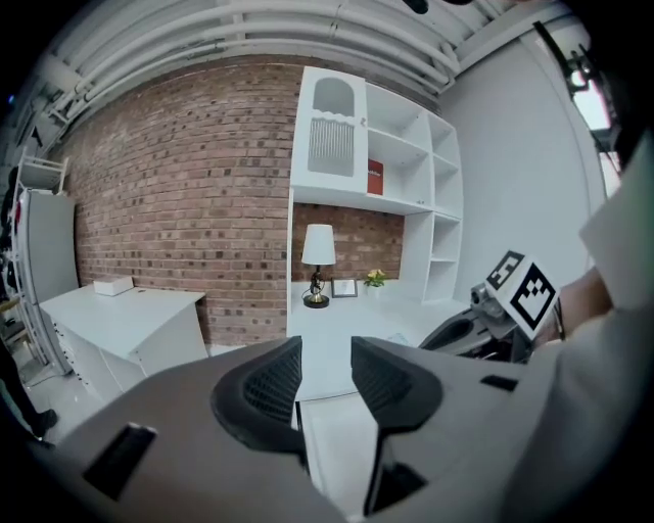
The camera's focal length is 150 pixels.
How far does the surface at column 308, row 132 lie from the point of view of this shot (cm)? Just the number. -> 50
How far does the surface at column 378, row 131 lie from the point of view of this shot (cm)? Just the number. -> 58
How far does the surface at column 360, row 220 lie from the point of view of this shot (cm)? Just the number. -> 95
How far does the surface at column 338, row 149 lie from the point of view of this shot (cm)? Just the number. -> 54
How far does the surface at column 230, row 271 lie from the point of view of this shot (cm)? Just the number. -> 82
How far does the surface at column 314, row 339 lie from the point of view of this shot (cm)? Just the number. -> 48
